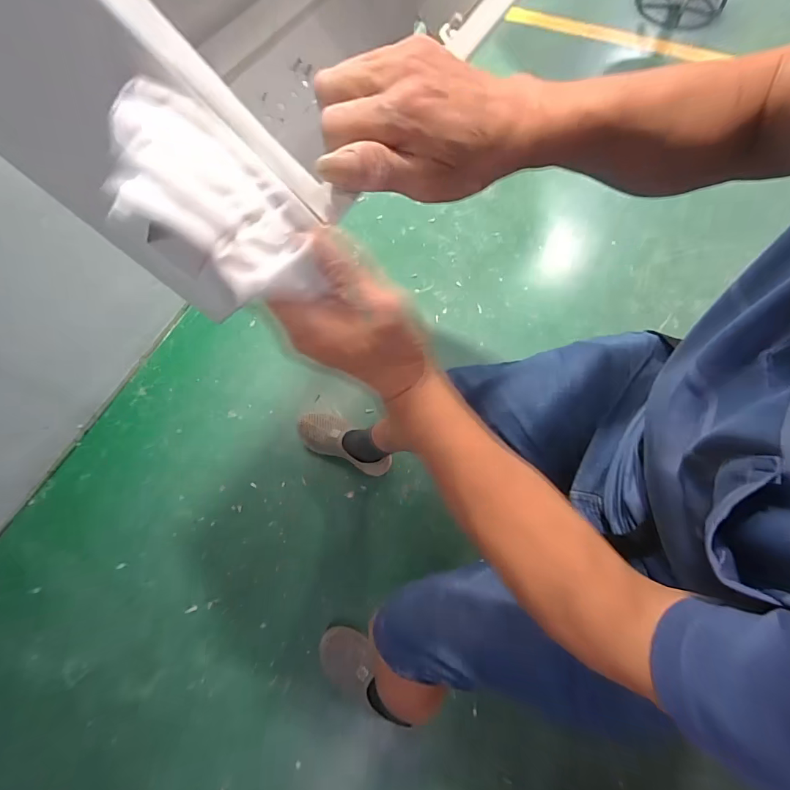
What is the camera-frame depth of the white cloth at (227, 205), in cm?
18.7
